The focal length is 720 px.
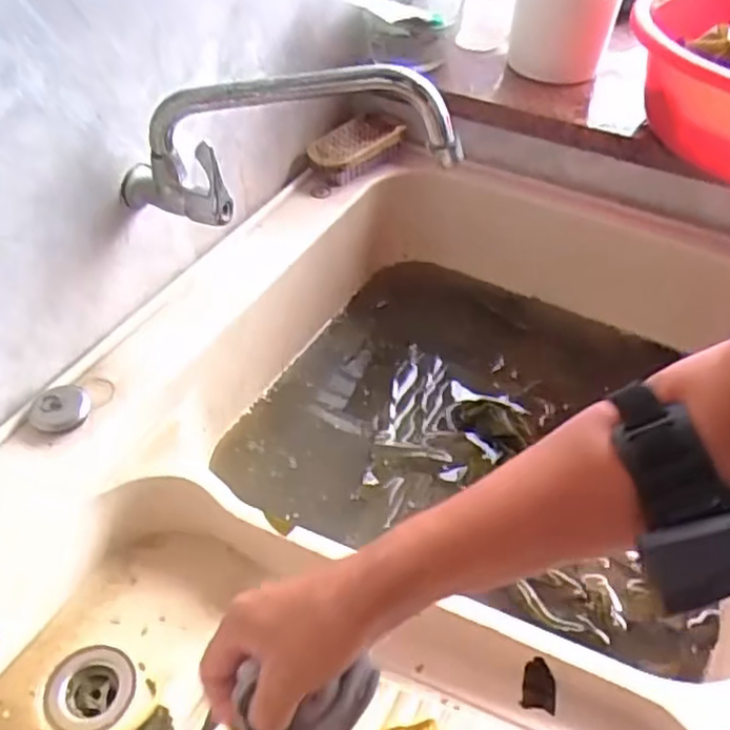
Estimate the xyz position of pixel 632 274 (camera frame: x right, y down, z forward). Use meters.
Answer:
(0.306, -0.104, 0.820)

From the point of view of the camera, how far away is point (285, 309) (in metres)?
0.878

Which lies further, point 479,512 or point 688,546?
point 479,512

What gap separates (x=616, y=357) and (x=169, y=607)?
55.5 centimetres

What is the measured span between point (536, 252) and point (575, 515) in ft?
1.758

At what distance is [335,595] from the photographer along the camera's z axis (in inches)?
14.16

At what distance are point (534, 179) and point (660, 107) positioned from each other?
0.471ft

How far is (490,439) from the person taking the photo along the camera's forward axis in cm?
70.4

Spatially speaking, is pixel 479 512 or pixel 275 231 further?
pixel 275 231

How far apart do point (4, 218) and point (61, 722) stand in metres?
0.376

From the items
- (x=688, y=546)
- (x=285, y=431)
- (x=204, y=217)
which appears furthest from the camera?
(x=285, y=431)

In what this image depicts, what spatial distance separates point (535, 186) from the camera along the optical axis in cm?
81.0

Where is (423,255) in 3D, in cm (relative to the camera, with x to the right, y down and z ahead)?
(7.3, -13.7, 89.8)

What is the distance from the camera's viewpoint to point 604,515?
0.356 meters

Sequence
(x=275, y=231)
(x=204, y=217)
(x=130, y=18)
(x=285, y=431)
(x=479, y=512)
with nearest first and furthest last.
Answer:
(x=479, y=512) → (x=130, y=18) → (x=204, y=217) → (x=285, y=431) → (x=275, y=231)

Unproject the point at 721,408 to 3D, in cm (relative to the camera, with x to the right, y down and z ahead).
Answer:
(16.4, 2.0, 33.1)

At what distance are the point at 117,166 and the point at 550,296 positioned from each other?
51.1cm

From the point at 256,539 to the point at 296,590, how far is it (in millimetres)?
208

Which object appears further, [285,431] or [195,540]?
[285,431]

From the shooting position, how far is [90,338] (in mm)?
625

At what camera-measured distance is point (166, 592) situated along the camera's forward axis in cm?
60.0

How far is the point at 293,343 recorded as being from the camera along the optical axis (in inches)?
36.87

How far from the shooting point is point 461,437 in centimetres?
71.1
